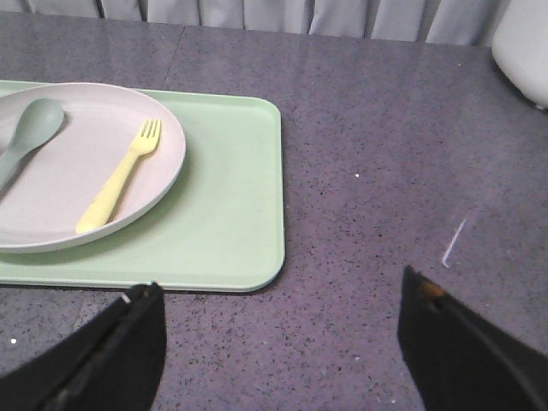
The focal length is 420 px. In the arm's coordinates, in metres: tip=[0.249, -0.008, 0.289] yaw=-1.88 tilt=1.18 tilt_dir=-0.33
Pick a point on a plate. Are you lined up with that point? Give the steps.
Plate: pixel (68, 183)
Going straight down, the gripper lands: below the image
Offset right in the image ≈ -0.181 m
Offset up in the image ≈ 0.228 m
Image right, in the arm's axes = (cos(yaw), sin(yaw)) = (cos(-1.88), sin(-1.88)) = (-0.304, -0.953)
Image up, in the arm's axes = (-sin(yaw), cos(yaw)) = (0.953, -0.304)
Move = offset right × image right + offset up × image up = -0.181 × (-0.304, -0.953) + 0.228 × (0.953, -0.304) = (0.272, 0.103) m
Target = tip + move = (0.249, -0.008) + (0.272, 0.103) = (0.521, 0.095) m
Length of the move = √(0.272² + 0.103²) = 0.291 m
Lined up (within 0.02 m)? 0.291 ≥ 0.02, so no
